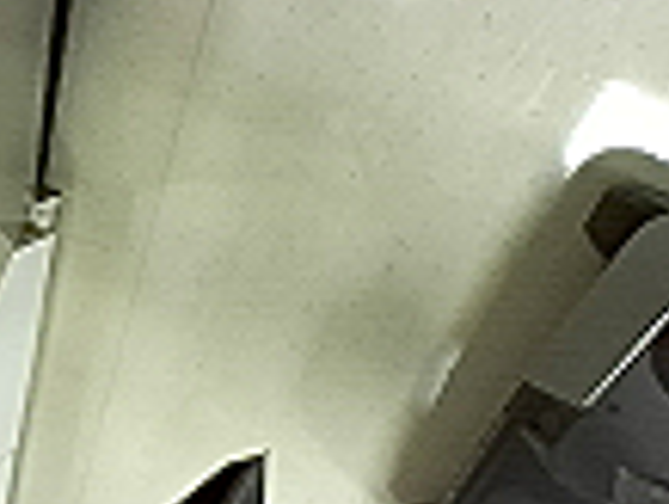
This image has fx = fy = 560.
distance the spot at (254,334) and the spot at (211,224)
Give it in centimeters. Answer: approx. 18.8 cm
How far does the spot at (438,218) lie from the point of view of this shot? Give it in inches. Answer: approx. 28.8 in
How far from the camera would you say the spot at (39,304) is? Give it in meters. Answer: approx. 0.952 m
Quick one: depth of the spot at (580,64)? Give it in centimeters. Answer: approx. 62.3 cm
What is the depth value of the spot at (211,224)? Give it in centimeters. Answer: approx. 83.3 cm
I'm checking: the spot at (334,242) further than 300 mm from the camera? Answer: yes
